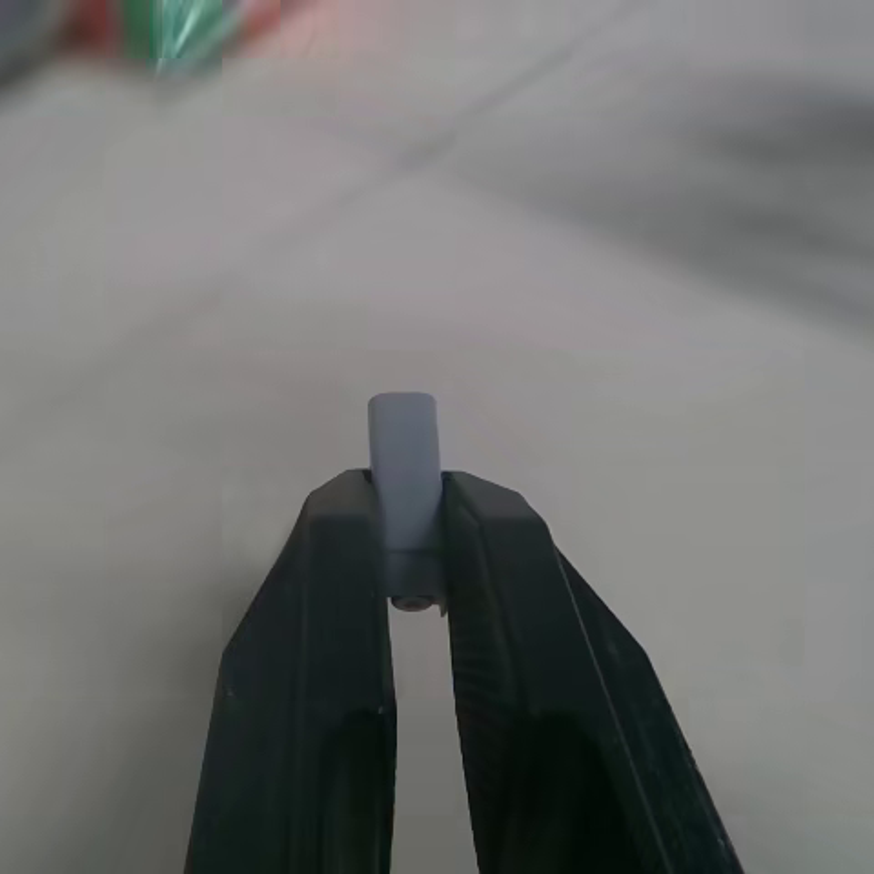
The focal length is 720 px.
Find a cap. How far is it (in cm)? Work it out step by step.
Position in the image: (405, 467)
Opposite edges: (400, 392), (416, 608)
Size in pixels = √((416 − 400)² + (608 − 392)²) = 217 px
Actual size ≈ 2.8 cm
Distance = focal length × actual size ÷ size in pixels = 720 × 2.8 ÷ 217 = 9.3 cm
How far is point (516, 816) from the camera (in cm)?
6.4
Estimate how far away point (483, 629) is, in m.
0.070
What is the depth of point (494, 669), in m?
0.066
